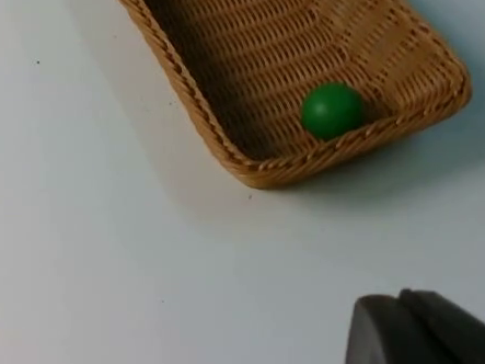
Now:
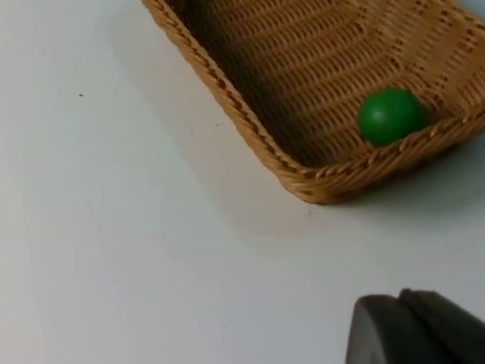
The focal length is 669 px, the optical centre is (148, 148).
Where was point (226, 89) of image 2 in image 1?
[181, 74]
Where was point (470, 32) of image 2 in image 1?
[413, 32]
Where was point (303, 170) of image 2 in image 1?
[248, 162]
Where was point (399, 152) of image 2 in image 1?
[335, 149]
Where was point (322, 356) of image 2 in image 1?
[250, 332]
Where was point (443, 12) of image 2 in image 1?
[391, 10]
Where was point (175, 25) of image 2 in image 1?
[137, 3]
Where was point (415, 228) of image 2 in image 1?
[344, 216]
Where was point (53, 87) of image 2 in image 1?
[11, 51]
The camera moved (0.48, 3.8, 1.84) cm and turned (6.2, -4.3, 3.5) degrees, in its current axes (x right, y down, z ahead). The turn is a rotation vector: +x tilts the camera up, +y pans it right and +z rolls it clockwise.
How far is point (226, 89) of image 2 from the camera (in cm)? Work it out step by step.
In image 1: (181, 74)
Lens distortion: small
Without the rotation = (181, 74) rotated by (-6.2, 4.3, -3.5) degrees = (229, 143)
Parallax in y = 143 - 89 = 54 px
Pixels from centre = 143 - 148 = -5 px
Depth = (focal length * move down - pixels from centre * move ahead) / parallax = (669 * 3.8 - (-5) * 1.84) / 54 = (2542.2 - (-9.2)) / 54 = 2551.4 / 54 = 47.2 cm
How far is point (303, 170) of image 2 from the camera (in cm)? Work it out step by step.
In image 1: (248, 162)
Lens distortion: small
Without the rotation = (248, 162) rotated by (-6.2, 4.3, -3.5) degrees = (304, 228)
Parallax in y = 228 - 170 = 58 px
Pixels from centre = 228 - 148 = 80 px
Depth = (focal length * move down - pixels from centre * move ahead) / parallax = (669 * 3.8 - 80 * 1.84) / 58 = (2542.2 - 147.2) / 58 = 2395 / 58 = 41.3 cm
